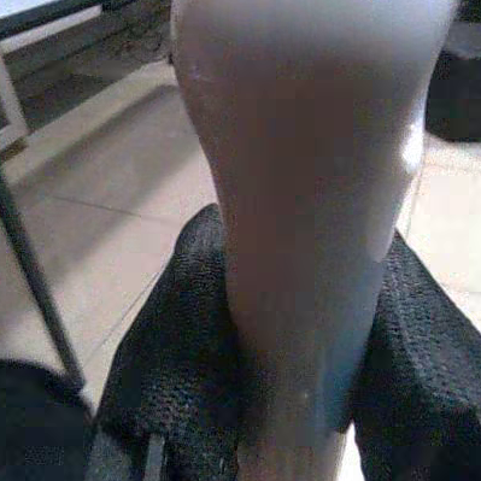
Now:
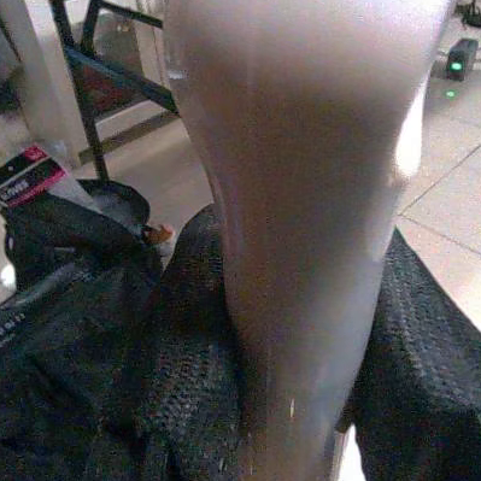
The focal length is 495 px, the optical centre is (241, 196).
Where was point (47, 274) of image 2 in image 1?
out of view
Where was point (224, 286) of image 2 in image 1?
on the gripper
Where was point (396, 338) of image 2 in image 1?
on the gripper
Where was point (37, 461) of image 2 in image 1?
out of view
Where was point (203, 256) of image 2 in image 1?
on the gripper
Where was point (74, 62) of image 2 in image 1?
out of view
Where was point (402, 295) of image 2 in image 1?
on the gripper
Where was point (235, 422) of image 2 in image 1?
on the gripper
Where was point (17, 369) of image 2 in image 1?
out of view
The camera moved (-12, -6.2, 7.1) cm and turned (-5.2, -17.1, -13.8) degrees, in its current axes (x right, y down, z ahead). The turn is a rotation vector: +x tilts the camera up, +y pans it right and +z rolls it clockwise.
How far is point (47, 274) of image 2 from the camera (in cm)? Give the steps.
Match in image 1: out of view, so can't triangulate
Estimated depth ≈ 82.1 cm
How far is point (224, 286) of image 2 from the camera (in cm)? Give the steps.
Match in image 1: it moves with the camera, so can't triangulate
Estimated depth ≈ 6.4 cm
